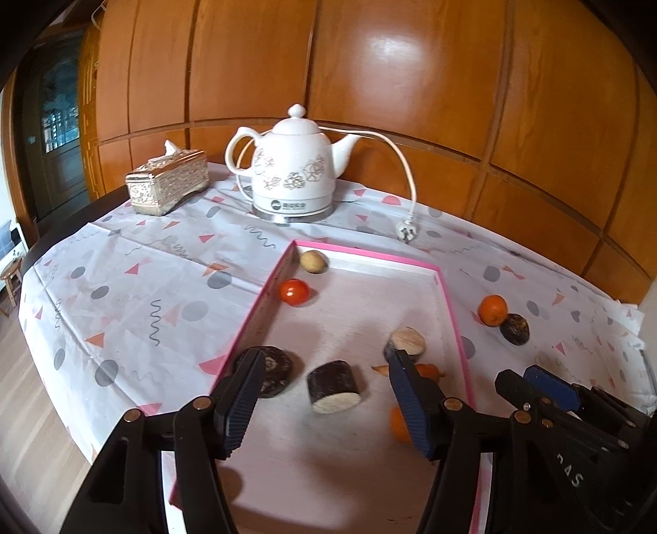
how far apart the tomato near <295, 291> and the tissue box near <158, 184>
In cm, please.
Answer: 37.6 cm
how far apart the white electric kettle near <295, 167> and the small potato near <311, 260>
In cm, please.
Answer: 16.2 cm
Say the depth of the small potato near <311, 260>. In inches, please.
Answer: 11.4 in
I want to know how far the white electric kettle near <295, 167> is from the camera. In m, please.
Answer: 0.348 m
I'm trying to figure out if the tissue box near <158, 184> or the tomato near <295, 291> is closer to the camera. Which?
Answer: the tomato
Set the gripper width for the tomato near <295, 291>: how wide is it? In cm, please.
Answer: 3.0 cm
